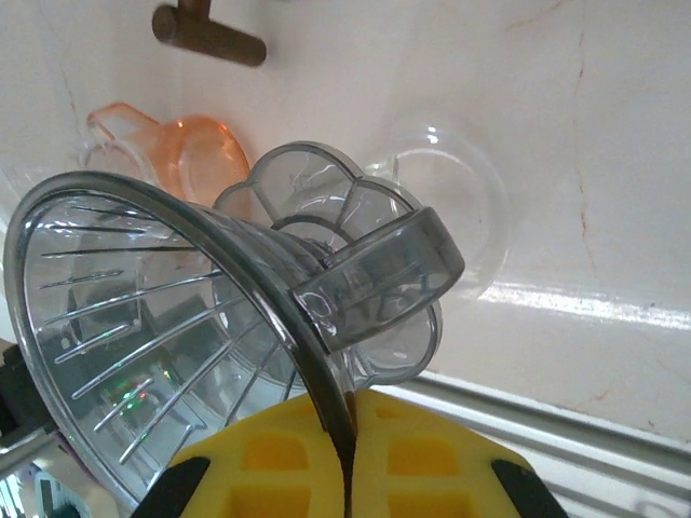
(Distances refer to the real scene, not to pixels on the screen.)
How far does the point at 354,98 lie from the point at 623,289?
19.3cm

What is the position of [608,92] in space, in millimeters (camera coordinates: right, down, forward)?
(129, -81, 204)

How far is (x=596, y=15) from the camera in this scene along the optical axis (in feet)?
0.65

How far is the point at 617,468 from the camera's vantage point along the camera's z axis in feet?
0.84

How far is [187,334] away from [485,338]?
0.20 m

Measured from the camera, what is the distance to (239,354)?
0.470 feet

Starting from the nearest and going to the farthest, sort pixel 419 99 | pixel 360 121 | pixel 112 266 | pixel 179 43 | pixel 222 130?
pixel 112 266 < pixel 179 43 < pixel 419 99 < pixel 360 121 < pixel 222 130

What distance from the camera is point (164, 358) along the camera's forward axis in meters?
0.14

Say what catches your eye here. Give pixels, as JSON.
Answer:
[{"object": "ribbed clear cone", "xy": [163, 336]}]

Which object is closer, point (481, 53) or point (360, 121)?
point (481, 53)

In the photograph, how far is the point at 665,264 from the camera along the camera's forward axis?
0.21m

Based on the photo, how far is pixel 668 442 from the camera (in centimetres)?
23.7

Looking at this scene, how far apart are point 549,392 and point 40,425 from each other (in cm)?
41.5

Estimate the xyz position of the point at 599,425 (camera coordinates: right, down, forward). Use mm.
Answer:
(155, 101, 254)

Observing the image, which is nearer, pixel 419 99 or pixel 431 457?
pixel 431 457

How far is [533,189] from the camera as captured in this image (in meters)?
0.23

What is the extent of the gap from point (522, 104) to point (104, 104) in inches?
14.93

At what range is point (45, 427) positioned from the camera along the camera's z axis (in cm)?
37.6
